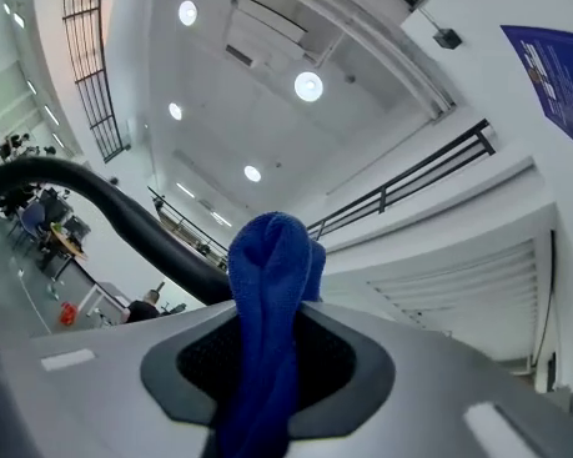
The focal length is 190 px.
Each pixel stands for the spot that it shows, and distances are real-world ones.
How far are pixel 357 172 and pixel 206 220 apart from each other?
6002mm

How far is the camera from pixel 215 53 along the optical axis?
276.0 cm

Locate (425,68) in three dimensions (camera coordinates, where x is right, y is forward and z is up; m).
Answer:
(1.914, 1.681, 2.085)

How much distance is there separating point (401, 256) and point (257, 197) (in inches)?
204.28

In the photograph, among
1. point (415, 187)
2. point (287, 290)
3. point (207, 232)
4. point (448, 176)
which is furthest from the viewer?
point (207, 232)

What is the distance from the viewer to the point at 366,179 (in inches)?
121.49

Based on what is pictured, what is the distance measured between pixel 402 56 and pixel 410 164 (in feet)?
4.80

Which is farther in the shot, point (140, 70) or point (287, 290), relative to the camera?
point (140, 70)

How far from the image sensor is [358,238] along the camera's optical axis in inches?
69.67

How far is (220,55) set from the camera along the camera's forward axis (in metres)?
2.79

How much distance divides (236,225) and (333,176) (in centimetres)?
461.8

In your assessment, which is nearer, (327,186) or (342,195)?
(342,195)

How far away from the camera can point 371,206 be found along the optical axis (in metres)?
2.31

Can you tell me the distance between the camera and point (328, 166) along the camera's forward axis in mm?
4131

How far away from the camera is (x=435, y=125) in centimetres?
206.0

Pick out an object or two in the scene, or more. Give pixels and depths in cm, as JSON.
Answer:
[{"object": "blue cloth", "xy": [267, 328], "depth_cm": 8.3}, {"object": "pole", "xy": [107, 195], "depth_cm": 9.5}]

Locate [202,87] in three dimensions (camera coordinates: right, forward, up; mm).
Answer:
(-1983, 3515, 3342)

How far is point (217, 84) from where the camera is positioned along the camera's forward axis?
3.36 m
